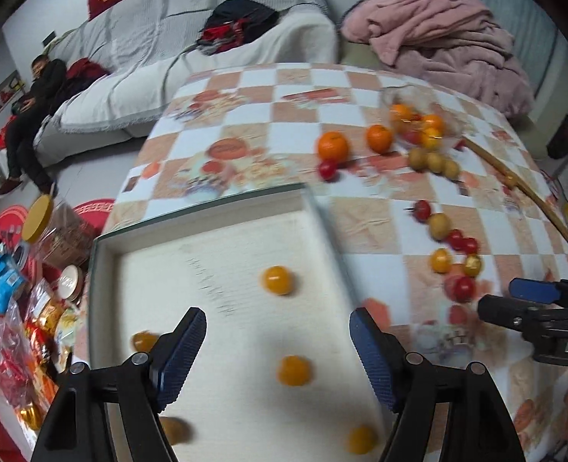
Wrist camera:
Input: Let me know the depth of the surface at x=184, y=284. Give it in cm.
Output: approximately 18.5 cm
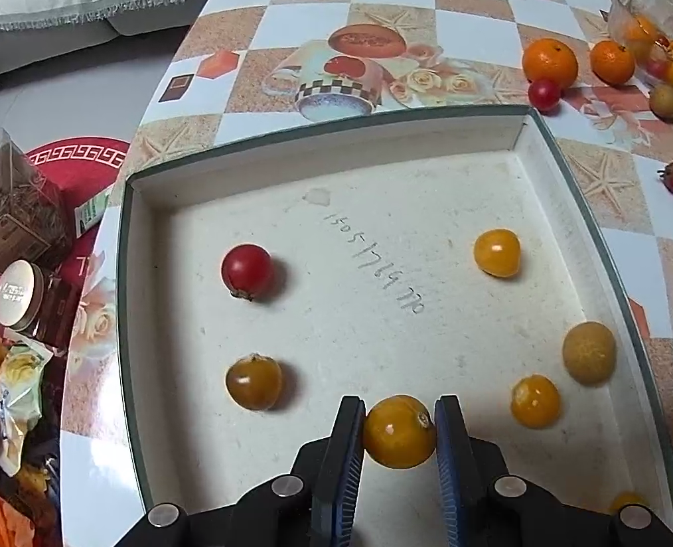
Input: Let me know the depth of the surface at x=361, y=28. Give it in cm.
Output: approximately 25.9 cm
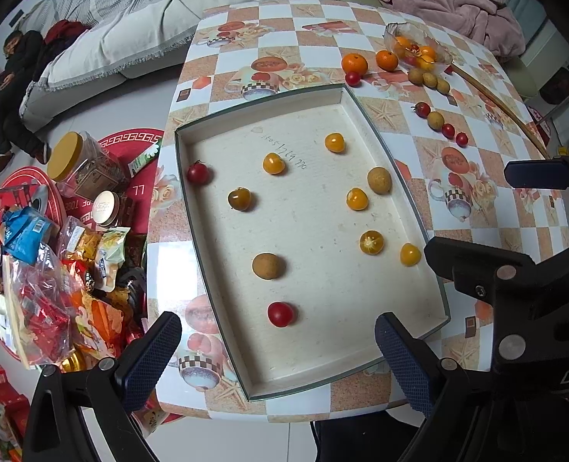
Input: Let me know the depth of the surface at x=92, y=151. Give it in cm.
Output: approximately 34.2 cm
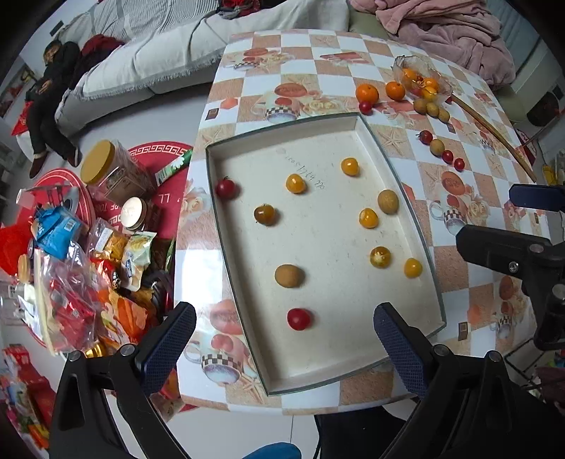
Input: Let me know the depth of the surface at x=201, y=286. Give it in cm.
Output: approximately 23.7 cm
